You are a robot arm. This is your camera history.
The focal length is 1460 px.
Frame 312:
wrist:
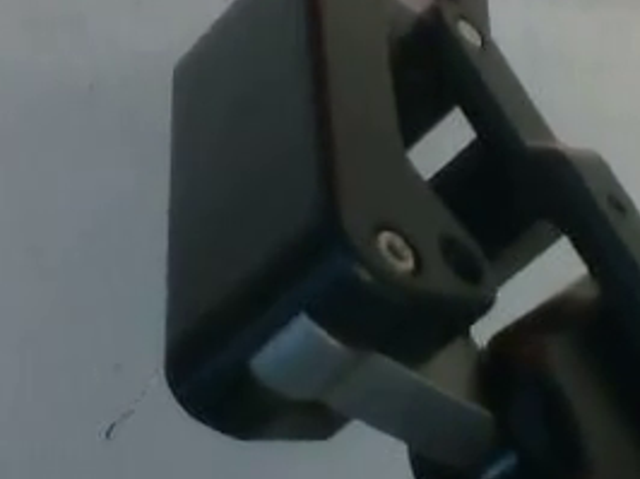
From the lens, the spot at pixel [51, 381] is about 508 mm away.
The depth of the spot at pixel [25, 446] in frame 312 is 525 mm.
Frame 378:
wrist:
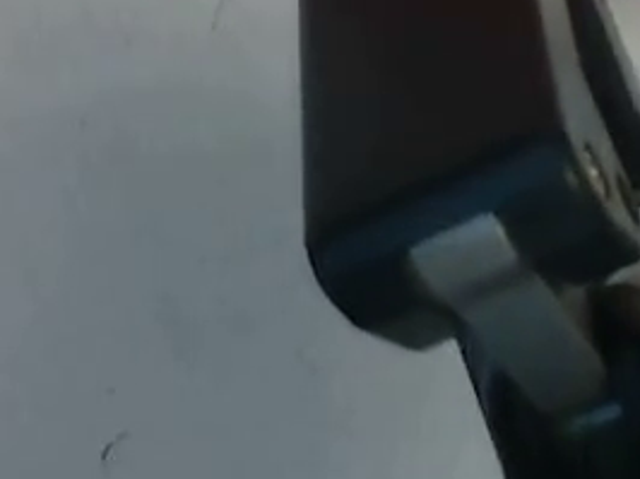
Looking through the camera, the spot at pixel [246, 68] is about 441 mm away.
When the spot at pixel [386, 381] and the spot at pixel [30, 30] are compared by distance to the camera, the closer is the spot at pixel [30, 30].
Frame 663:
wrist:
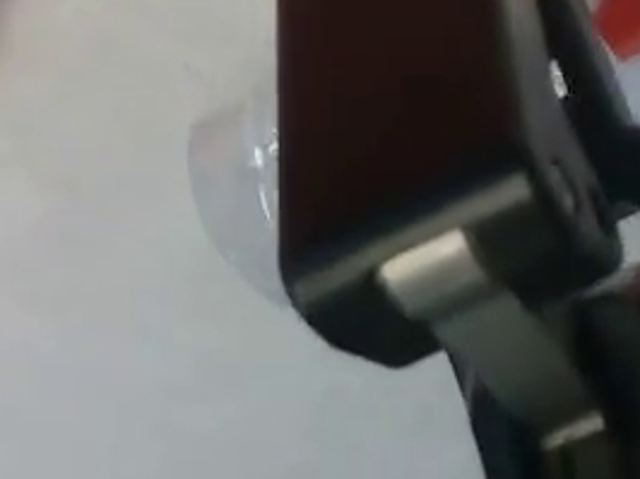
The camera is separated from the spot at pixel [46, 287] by 452 mm.
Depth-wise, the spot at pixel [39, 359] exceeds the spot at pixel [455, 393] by 64 mm.
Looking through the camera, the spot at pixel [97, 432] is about 496 mm away.
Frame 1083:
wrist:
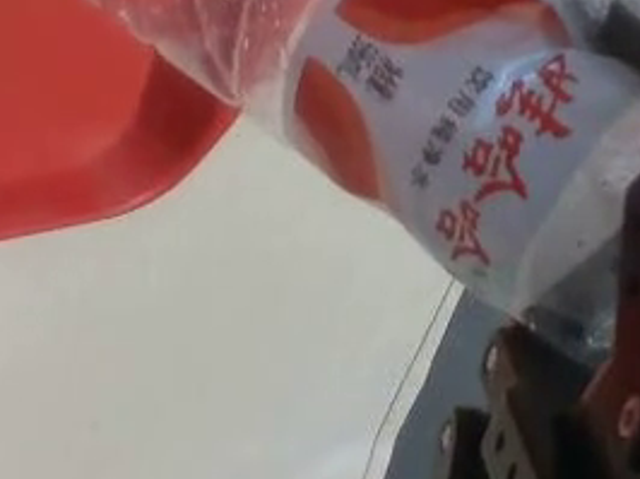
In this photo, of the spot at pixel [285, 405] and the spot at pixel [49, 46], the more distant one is the spot at pixel [285, 405].
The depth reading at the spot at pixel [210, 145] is 446 mm.
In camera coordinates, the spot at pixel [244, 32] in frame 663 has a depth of 354 mm.
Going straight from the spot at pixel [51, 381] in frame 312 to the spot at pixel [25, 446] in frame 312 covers 32 mm.
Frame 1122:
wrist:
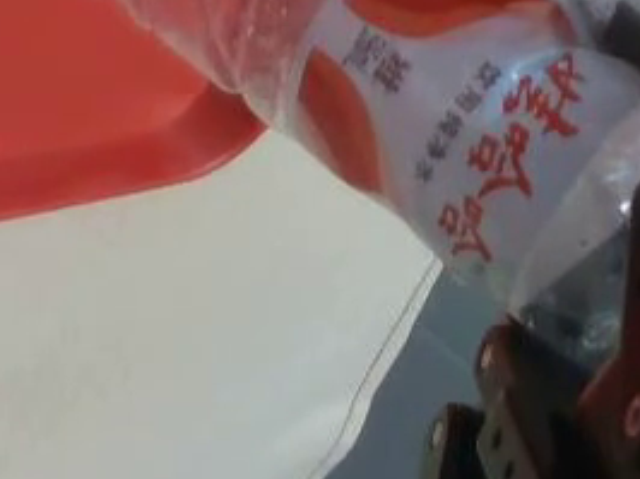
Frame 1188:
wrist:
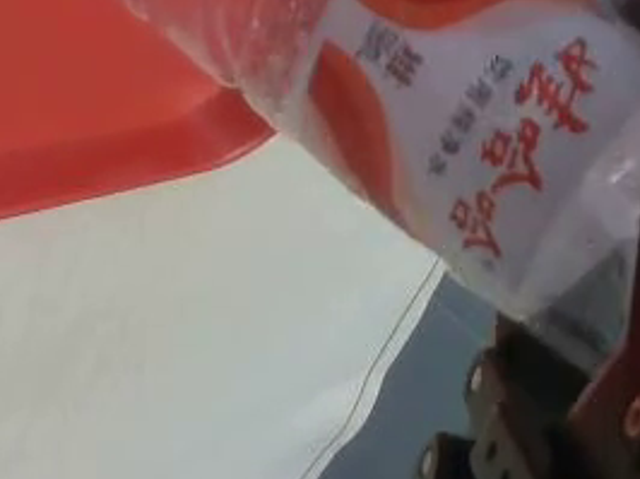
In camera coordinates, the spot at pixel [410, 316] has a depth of 729 mm.
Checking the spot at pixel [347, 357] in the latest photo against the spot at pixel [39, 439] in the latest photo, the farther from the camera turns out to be the spot at pixel [347, 357] in the latest photo.
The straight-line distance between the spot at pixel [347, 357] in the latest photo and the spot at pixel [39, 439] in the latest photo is 216 mm.
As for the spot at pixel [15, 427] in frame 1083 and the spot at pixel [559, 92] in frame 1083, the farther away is the spot at pixel [15, 427] in frame 1083.
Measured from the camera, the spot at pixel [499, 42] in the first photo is 430 mm away.
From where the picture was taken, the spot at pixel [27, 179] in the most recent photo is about 386 mm away.
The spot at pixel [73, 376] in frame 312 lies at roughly 506 mm from the camera.
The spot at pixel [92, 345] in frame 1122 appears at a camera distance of 491 mm.
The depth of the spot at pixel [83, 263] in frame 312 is 480 mm.
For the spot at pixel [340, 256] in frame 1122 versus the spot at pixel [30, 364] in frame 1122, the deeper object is the spot at pixel [340, 256] in frame 1122.
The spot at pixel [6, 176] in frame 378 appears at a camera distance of 465 mm.
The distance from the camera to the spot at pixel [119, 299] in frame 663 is 443 mm.
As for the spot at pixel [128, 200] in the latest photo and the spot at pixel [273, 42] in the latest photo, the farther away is the spot at pixel [128, 200] in the latest photo.
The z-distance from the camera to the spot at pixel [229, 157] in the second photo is 458 mm.
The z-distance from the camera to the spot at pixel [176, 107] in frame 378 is 449 mm.
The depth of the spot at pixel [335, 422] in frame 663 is 445 mm.
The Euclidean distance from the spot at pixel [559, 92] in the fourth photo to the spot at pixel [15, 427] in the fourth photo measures 322 mm.
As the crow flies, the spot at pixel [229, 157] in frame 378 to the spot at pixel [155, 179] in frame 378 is 25 mm.
